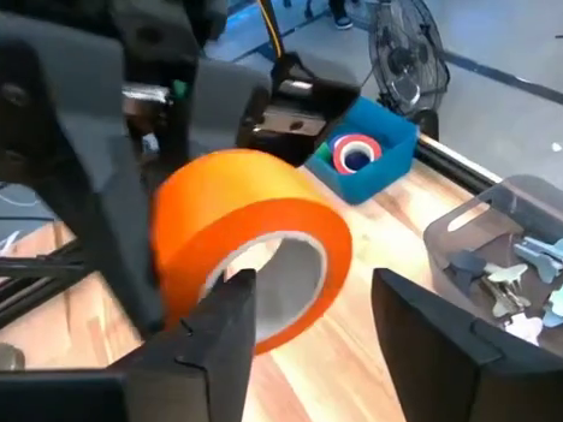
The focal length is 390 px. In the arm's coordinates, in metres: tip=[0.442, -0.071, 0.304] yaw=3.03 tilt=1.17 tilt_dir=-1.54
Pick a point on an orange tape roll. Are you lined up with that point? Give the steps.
Orange tape roll: at (239, 200)
Going straight down, the gripper lands at: (321, 285)
Gap right in the picture: about -0.010 m
Gap up in the picture: about 0.002 m
Picture right, in the arm's axes = (cos(yaw), sin(yaw)) = (cos(3.03), sin(3.03)) = (-0.994, 0.111)
Picture up, in the arm's axes = (-sin(yaw), cos(yaw)) = (-0.111, -0.994)
Move = gap right * picture right + gap up * picture up = -0.010 * (-0.994, 0.111) + 0.002 * (-0.111, -0.994) = (0.010, -0.003) m
Target = tip + move = (0.442, -0.071) + (0.010, -0.003) = (0.452, -0.074) m
Length of the move = sqrt(0.010^2 + (-0.003)^2) = 0.010 m
Lined up (within 0.02 m)? 0.010 < 0.02, so yes
